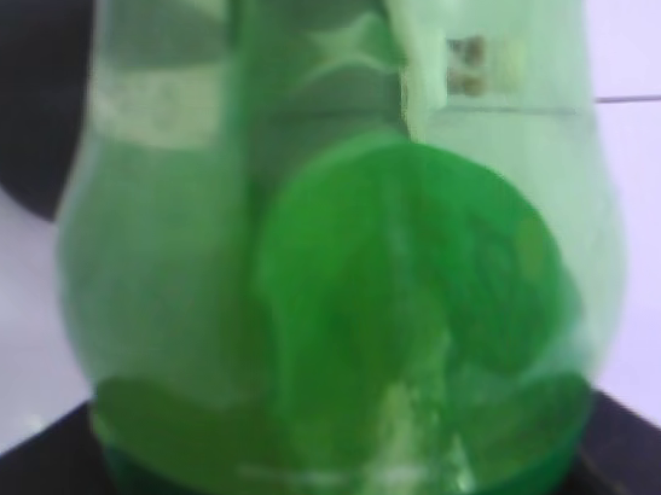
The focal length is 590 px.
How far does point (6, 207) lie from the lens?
0.166 metres

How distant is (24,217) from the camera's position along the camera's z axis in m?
0.170

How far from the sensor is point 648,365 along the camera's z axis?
297 millimetres

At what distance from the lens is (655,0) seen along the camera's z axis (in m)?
0.290

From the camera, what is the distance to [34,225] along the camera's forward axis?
173 mm

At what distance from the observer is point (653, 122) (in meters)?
0.294
